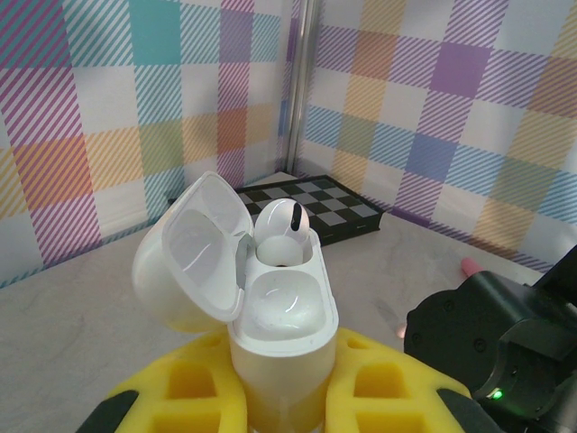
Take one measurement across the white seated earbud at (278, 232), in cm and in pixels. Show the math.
Actual span ≈ 1.4 cm
Edge pixels: (254, 232), (308, 232)
Apparent span = 308 - 254 = 54 px
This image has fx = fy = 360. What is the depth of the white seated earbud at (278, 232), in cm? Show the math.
Distance = focal length * actual span / apparent span = 360 * 1.4 / 54 = 9.3 cm
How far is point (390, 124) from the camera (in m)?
0.778
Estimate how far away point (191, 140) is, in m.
0.657
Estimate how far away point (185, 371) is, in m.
0.073
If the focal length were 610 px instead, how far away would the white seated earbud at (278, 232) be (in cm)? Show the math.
Distance = focal length * actual span / apparent span = 610 * 1.4 / 54 = 15.8 cm
